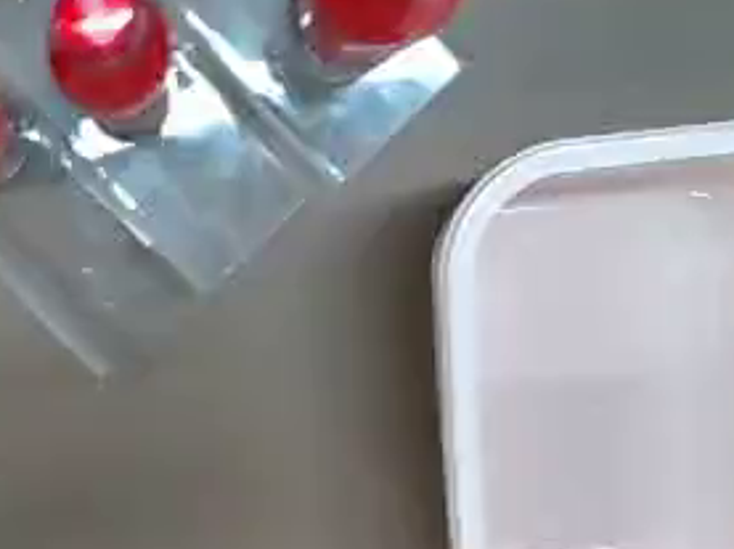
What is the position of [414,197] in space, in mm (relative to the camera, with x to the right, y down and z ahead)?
(26, -45, 632)

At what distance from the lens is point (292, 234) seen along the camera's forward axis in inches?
24.49

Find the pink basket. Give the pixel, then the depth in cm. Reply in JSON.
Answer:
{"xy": [692, 470], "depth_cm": 67.5}

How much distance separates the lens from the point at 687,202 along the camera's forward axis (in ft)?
2.155

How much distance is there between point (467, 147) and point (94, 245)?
9.03 inches

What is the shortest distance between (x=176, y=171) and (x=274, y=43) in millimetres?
89

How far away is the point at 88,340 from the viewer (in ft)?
1.989

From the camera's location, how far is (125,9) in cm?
33.6

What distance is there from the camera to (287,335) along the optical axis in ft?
2.056

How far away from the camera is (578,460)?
0.663 m

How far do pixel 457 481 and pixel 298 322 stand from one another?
16.4 centimetres

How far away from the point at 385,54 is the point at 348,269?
0.825 feet

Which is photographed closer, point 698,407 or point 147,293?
point 147,293

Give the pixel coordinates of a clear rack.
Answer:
(125,202)

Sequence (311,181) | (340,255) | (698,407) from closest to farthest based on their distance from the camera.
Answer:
1. (311,181)
2. (340,255)
3. (698,407)

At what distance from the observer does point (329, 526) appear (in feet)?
2.106

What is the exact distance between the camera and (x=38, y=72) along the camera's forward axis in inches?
22.93

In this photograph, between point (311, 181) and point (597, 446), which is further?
point (597, 446)

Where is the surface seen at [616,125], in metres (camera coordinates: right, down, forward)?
(0.143, -0.086, 0.648)
